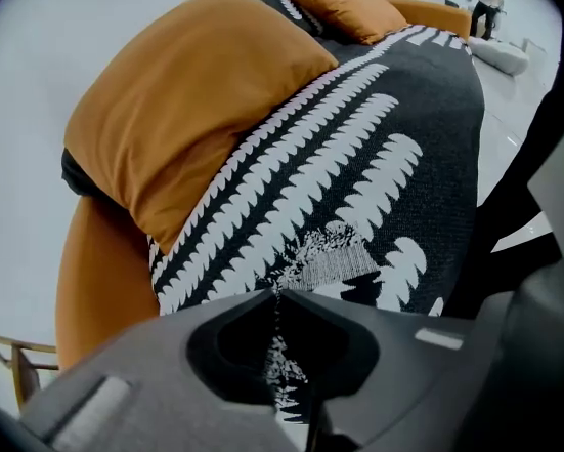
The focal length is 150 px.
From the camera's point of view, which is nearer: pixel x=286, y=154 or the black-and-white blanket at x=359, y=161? The black-and-white blanket at x=359, y=161.
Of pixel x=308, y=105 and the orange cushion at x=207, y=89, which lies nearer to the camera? The orange cushion at x=207, y=89.
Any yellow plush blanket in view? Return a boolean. False
